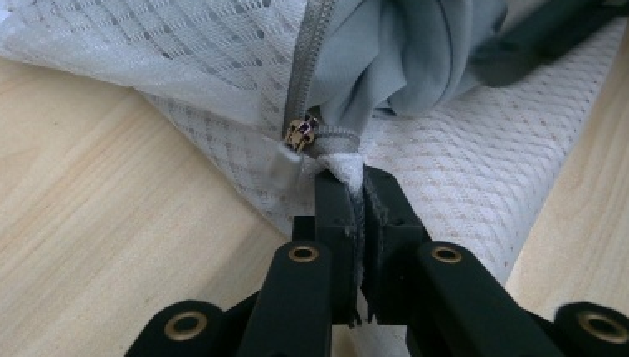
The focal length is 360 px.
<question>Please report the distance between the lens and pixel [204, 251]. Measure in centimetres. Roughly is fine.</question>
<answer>roughly 12 cm</answer>
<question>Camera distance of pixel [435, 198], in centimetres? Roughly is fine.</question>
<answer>roughly 11 cm</answer>
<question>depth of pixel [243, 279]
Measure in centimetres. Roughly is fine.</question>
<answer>roughly 11 cm</answer>
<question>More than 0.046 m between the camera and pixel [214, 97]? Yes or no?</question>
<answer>yes</answer>
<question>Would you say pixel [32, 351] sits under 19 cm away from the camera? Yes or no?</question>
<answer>yes</answer>
